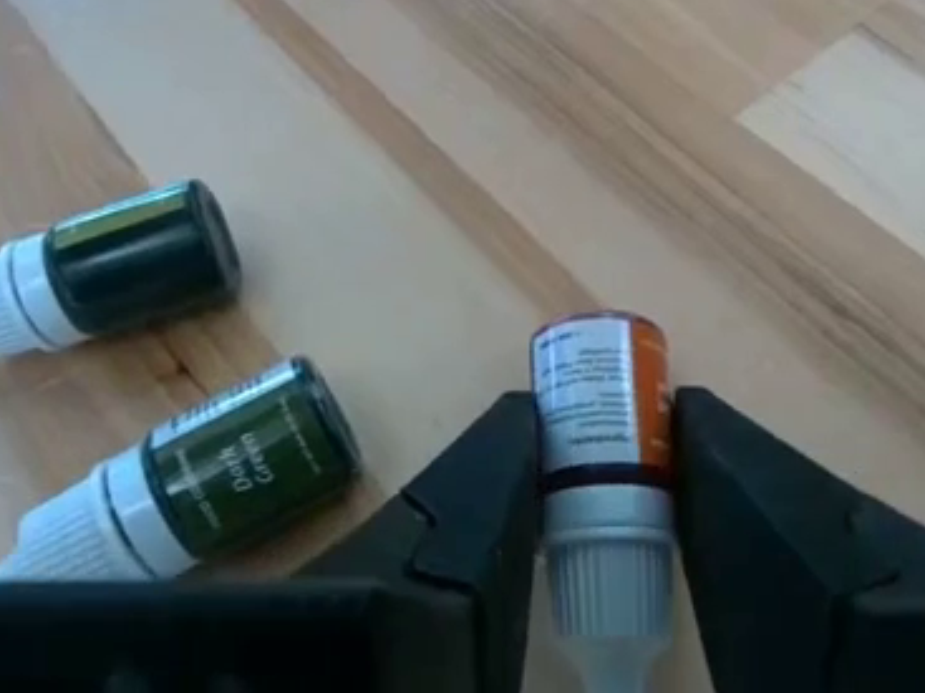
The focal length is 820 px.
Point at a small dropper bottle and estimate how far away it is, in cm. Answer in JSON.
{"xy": [132, 265], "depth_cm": 11.9}
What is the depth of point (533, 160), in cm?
14.4
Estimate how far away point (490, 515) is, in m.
0.071
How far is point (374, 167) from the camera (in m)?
0.145
